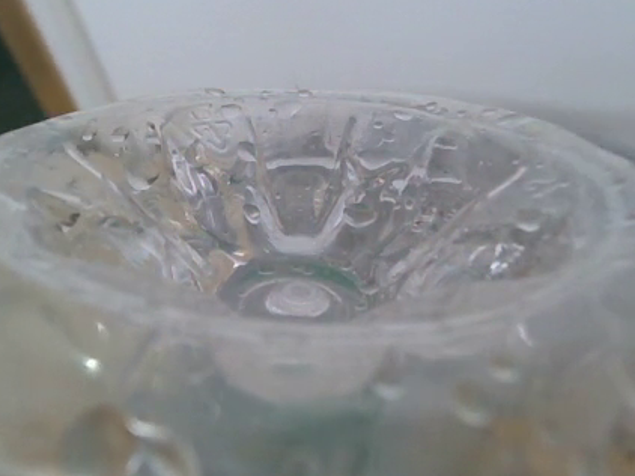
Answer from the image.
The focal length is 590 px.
Relative to the camera, the spot at (x=357, y=216) sits at a depth of 148 mm.
From the camera's viewpoint, the farther of the spot at (x=354, y=216) and the spot at (x=574, y=3) is the spot at (x=574, y=3).
The camera sees the spot at (x=161, y=207) at a depth of 136 mm.
